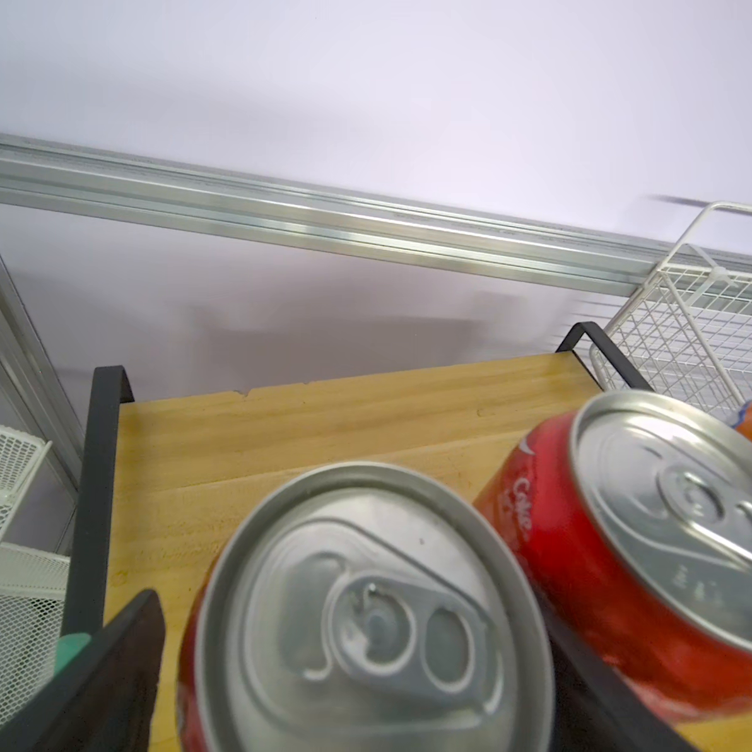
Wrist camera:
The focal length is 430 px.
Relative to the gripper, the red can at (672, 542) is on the right.
